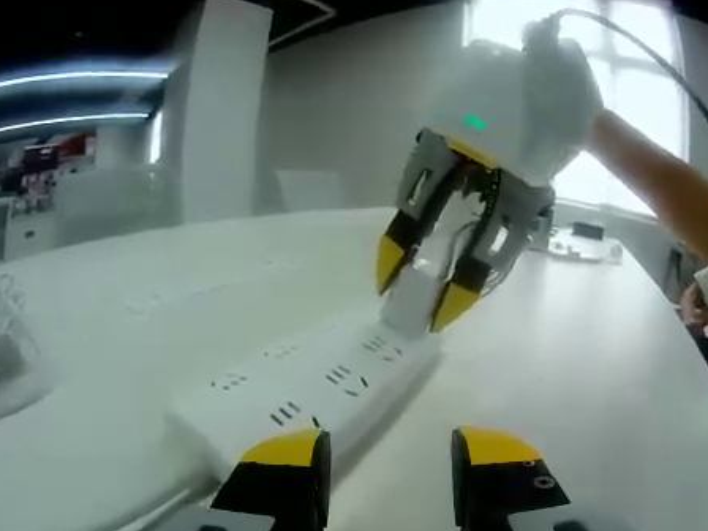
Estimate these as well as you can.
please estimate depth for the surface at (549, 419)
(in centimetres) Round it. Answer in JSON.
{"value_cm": 17}
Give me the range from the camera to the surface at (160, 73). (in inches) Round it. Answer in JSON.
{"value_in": 117}
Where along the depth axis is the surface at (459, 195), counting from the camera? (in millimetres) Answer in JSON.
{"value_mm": 227}
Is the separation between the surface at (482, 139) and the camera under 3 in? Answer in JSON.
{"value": false}
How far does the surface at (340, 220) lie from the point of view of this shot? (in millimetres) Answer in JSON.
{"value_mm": 1046}
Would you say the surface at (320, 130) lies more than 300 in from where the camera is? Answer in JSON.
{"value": false}
